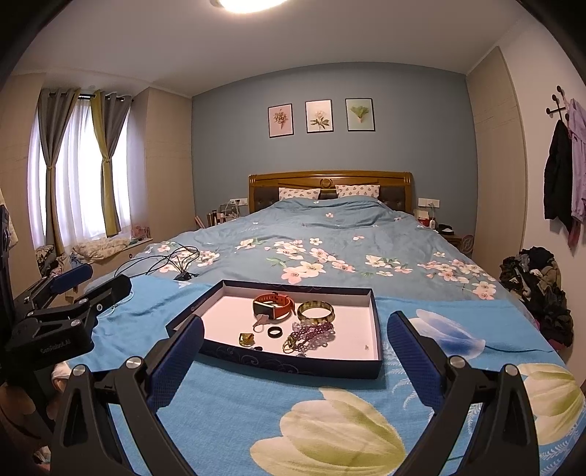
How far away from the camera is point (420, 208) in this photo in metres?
2.13

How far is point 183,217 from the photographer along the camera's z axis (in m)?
2.75

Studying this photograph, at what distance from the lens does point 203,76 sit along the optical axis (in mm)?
1919

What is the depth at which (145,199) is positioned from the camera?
2.16 m

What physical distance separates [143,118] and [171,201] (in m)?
1.19

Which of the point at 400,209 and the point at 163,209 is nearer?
the point at 400,209

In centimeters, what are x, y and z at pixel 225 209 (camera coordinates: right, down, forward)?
(-87.3, -56.4, 271.7)

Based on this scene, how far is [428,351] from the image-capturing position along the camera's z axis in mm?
71

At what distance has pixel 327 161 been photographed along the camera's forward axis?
2.28 meters

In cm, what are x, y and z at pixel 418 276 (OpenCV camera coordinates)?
(42.0, 7.9, 67.9)

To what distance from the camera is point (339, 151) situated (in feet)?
7.24

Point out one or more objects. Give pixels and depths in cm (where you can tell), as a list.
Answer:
- ring [274,332]
- tray [374,322]
- cloth [234,407]: 19.4 cm
- bed [330,234]: 119.6 cm
- bangle [315,312]
- watch [273,305]

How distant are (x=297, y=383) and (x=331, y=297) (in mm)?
196

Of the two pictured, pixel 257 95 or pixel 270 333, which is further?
pixel 257 95

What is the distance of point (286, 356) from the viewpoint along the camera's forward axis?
23.8 cm

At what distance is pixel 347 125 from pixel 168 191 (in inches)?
89.55

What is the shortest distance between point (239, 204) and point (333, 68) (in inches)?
80.57

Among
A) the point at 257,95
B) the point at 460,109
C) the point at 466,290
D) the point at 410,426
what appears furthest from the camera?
the point at 257,95
